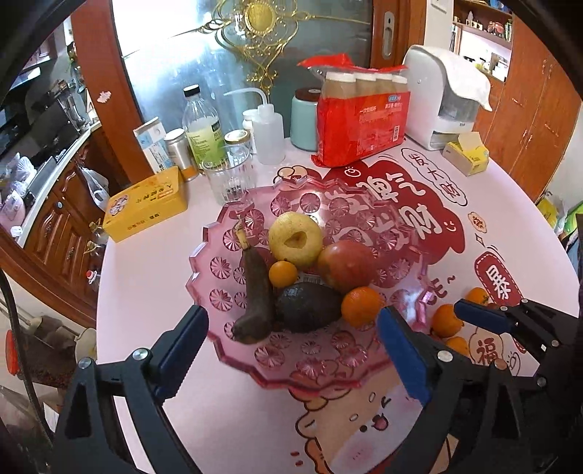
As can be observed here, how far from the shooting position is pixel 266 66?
1.273ft

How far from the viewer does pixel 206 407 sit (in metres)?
0.205

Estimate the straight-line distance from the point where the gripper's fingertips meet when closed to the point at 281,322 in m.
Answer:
0.104

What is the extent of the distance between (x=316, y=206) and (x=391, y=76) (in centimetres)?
37.3

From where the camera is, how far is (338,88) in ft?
1.008

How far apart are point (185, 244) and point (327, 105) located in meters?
0.344

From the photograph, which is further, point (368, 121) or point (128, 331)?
point (368, 121)

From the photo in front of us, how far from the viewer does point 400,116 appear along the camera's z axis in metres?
0.426

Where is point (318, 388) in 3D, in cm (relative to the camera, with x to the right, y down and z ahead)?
(2.4, 11.9, 16.1)

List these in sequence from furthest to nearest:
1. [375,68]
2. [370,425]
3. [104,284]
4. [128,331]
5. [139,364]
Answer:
1. [375,68]
2. [104,284]
3. [128,331]
4. [370,425]
5. [139,364]

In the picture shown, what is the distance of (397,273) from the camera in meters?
0.251

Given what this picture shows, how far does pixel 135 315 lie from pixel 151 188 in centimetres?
24.2

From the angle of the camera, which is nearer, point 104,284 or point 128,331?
point 128,331

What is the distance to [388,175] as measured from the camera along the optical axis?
42.6 cm

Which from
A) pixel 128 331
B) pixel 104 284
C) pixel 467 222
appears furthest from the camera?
pixel 467 222

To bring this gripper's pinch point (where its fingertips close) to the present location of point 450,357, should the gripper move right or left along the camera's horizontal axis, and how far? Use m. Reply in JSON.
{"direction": "right", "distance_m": 0.063}

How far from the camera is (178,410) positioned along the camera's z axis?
0.199 m

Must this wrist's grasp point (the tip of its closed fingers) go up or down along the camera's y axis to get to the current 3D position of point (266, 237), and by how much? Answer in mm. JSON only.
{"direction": "up", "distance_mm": 48}

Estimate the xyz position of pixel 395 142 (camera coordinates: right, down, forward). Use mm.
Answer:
(266, -266, 478)

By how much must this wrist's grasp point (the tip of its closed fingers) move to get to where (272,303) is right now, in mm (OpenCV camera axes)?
(-19, 24, 103)

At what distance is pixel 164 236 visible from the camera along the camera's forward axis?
1.177 ft

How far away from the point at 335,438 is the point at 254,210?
31.2 centimetres

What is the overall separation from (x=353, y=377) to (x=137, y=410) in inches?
6.76

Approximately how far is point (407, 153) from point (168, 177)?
56.1 cm

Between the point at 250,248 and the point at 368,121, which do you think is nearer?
the point at 250,248

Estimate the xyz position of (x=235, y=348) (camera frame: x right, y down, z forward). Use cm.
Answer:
(-5.2, 9.6, 19.4)

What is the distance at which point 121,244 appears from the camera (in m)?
0.355
